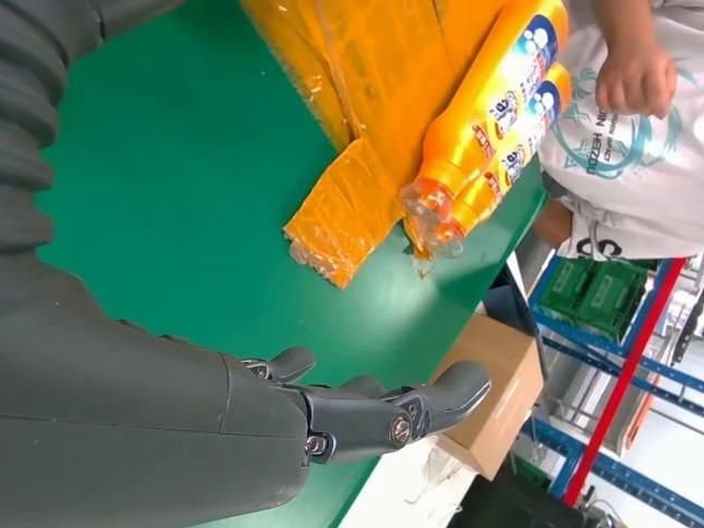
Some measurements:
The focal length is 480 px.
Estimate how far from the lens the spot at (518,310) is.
approximately 82.7 centimeters
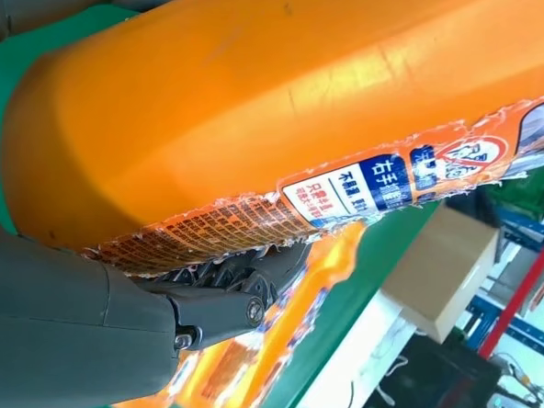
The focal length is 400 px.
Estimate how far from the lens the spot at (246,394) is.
approximately 42.5 centimeters
